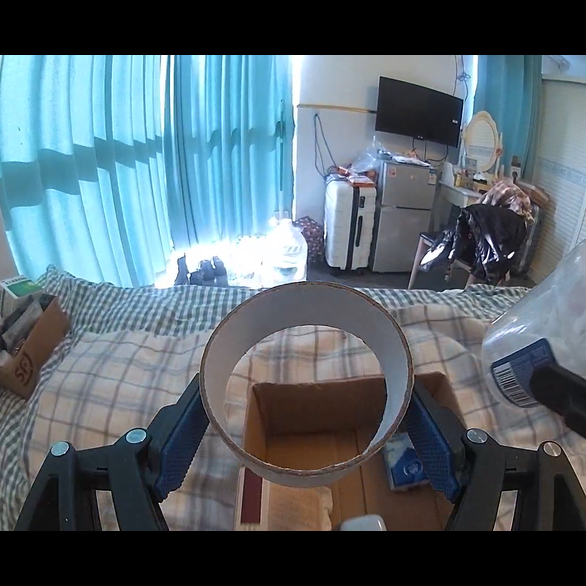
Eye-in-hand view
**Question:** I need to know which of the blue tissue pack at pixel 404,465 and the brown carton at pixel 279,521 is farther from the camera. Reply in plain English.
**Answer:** Comparing how far the blue tissue pack at pixel 404,465 and the brown carton at pixel 279,521 are from the camera, the farther is the blue tissue pack.

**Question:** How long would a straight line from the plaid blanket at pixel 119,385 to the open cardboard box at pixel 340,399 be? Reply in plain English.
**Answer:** A straight line from the plaid blanket at pixel 119,385 to the open cardboard box at pixel 340,399 would be 30.2cm long.

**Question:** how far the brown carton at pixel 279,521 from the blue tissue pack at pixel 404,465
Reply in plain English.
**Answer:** Measured in 3D, the distance from the brown carton at pixel 279,521 to the blue tissue pack at pixel 404,465 is 17.4cm.

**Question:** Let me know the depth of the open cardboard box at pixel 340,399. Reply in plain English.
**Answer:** The open cardboard box at pixel 340,399 sits 29.9cm from the camera.

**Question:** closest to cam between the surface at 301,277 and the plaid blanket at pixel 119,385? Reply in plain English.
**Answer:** Of the surface at 301,277 and the plaid blanket at pixel 119,385, the one in front from the camera's view is the plaid blanket at pixel 119,385.

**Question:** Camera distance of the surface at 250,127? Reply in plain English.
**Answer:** The surface at 250,127 lies at roughly 187.3cm from the camera.

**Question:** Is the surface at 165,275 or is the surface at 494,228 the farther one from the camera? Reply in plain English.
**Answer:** Of the surface at 165,275 and the surface at 494,228, the camera is farther from the surface at 165,275.

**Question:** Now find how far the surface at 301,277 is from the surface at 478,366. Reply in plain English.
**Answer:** The vector from the surface at 478,366 to the surface at 301,277 has a length of 143.2cm.

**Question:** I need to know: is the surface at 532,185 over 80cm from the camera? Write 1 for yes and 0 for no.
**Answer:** 1

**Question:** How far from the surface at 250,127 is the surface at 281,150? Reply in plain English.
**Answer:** A straight line from the surface at 281,150 to the surface at 250,127 would be 30.7cm long.

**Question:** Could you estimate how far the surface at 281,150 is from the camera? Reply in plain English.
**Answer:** Along the camera's viewing axis, the surface at 281,150 is 199.8cm out.

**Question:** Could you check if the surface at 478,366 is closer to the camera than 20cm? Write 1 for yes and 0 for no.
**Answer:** 0

